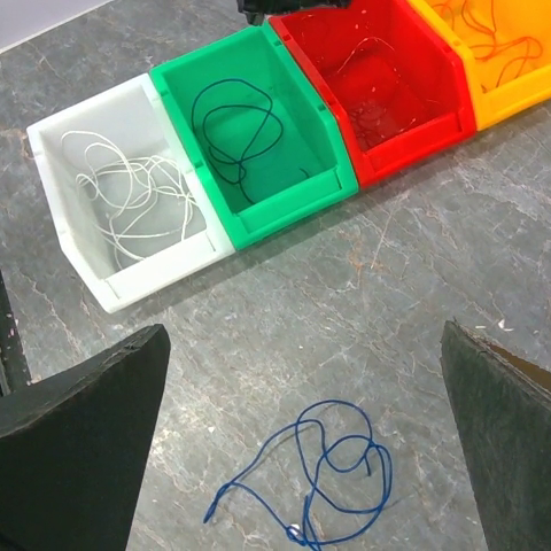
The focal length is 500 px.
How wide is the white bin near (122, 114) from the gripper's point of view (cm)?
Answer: Just about 11.9 centimeters.
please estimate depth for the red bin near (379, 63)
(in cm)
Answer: Close to 52.5 centimeters.
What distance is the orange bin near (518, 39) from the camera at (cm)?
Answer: Maybe 49.7 centimeters.
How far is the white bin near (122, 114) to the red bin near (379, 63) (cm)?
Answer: Close to 26.8 centimeters.
